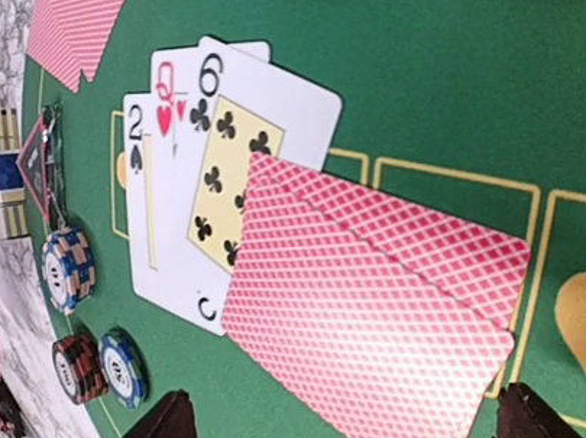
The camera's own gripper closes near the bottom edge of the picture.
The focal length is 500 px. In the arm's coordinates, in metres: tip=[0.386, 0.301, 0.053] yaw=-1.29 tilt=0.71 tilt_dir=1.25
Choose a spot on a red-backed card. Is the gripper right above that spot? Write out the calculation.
Red-backed card: at (394, 363)
Spot straight below the gripper: (428, 353)
Error right in the picture ≈ -0.011 m
Error up in the picture ≈ -0.006 m
Picture right, in the arm's axes = (cos(yaw), sin(yaw)) = (cos(-1.29), sin(-1.29)) = (0.277, -0.961)
Picture up, in the arm's axes = (-sin(yaw), cos(yaw)) = (0.961, 0.277)
Move = error right × picture right + error up × picture up = -0.011 × (0.277, -0.961) + (-0.006) × (0.961, 0.277) = (-0.009, 0.009) m
New position = tip + move = (0.386, 0.301) + (-0.009, 0.009) = (0.377, 0.310) m
Length of the move = √((-0.009)² + 0.009²) = 0.013 m
Lined up (within 0.02 m)? 0.013 < 0.02, so yes
